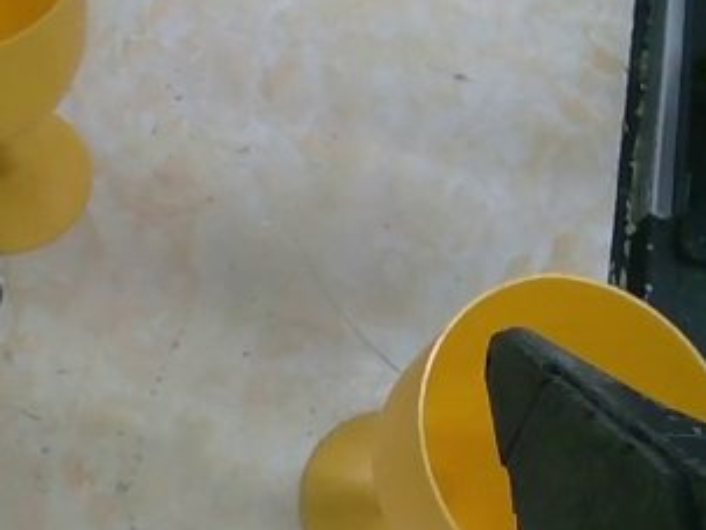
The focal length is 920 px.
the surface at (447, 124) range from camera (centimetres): 45.3
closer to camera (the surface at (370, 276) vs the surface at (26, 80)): surface at (26, 80)
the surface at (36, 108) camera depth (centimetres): 28.3
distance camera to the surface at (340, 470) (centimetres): 37.8
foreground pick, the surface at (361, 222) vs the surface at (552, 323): surface at (552, 323)
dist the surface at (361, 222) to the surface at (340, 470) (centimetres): 11.3
